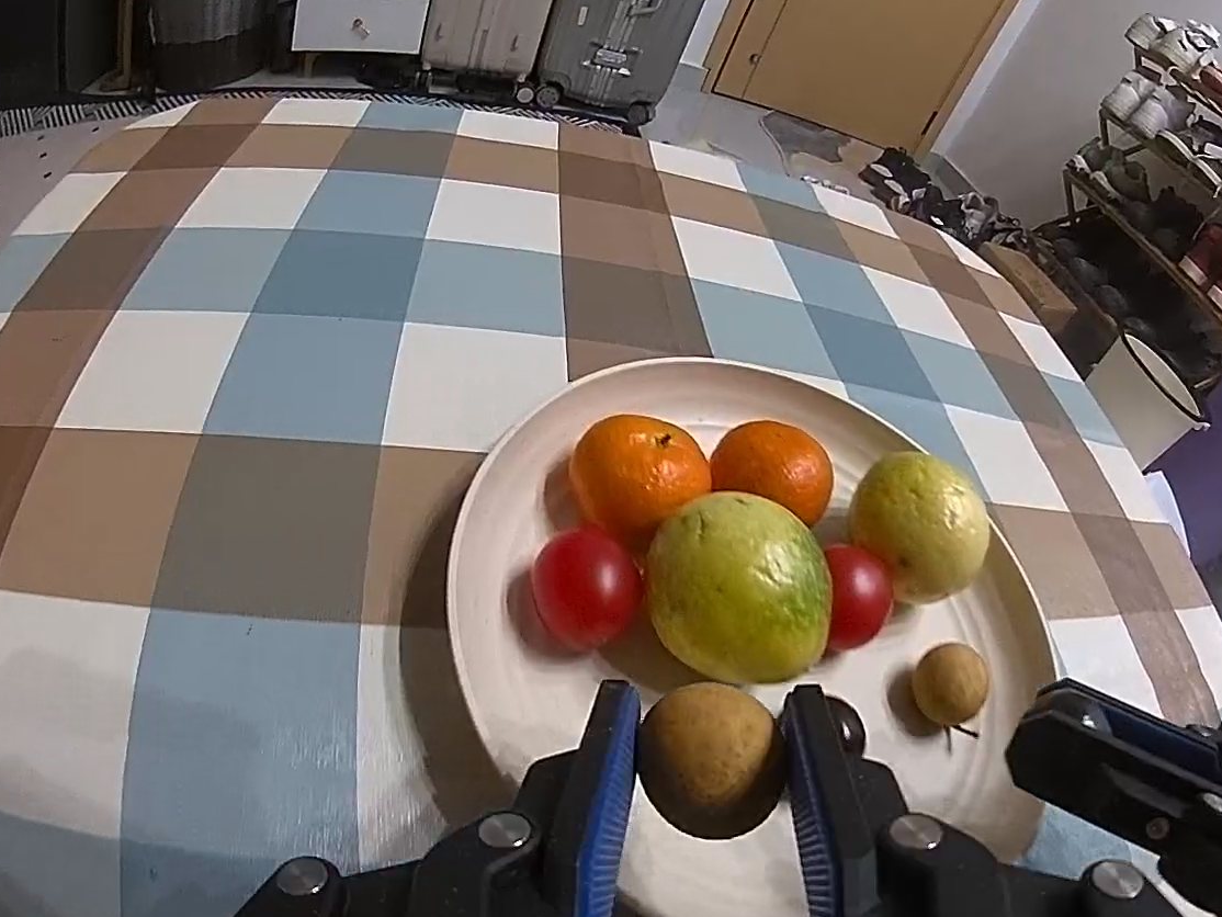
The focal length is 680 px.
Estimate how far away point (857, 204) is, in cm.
52.6
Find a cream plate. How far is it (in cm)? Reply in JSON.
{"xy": [714, 893], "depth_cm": 16.1}
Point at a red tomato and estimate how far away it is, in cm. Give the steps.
Pixel: (586, 580)
Edge pixels: (559, 535), (611, 639)
Apparent size = sqrt((611 - 559)^2 + (639 - 535)^2) = 116 px
Real size: about 3.2 cm
Depth = focal length * real size / apparent size = 680 * 3.2 / 116 = 18.8 cm
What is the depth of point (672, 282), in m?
0.34
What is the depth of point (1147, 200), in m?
1.36
